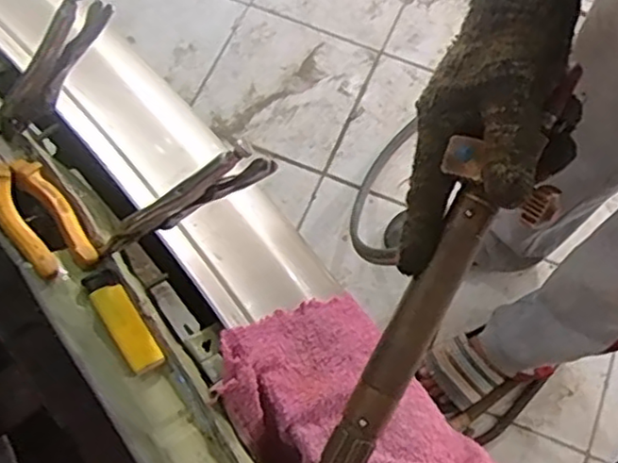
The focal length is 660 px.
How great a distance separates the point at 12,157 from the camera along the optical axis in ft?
1.72

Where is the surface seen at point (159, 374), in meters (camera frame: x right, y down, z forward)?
(-0.105, 0.101, 0.466)

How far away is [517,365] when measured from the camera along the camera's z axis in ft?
3.39

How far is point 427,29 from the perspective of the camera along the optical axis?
1.44 m

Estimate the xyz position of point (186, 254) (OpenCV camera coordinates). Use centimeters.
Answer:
(-9.8, 1.8, 52.8)

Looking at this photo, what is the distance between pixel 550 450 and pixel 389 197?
1.765 feet

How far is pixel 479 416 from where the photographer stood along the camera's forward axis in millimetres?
1122

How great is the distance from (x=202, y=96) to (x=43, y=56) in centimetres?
92.0

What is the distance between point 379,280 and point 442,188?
2.856ft

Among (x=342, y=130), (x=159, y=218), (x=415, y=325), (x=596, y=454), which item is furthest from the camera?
(x=342, y=130)

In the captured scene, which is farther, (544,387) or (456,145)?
(544,387)

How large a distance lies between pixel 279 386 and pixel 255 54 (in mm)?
1081

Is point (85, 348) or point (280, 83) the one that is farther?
point (280, 83)

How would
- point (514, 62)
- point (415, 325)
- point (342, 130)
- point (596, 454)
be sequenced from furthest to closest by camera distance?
point (342, 130), point (596, 454), point (415, 325), point (514, 62)

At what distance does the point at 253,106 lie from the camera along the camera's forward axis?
138.8 cm

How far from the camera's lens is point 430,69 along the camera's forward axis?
1.40 metres

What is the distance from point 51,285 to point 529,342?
748 mm

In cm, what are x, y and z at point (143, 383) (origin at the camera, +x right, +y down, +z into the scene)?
(-11.4, 10.5, 45.9)

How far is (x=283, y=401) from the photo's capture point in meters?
0.48

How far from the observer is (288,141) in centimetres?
135.4

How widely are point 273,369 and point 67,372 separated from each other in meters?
0.17

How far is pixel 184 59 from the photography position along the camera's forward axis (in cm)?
145.9

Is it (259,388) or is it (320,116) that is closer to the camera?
(259,388)
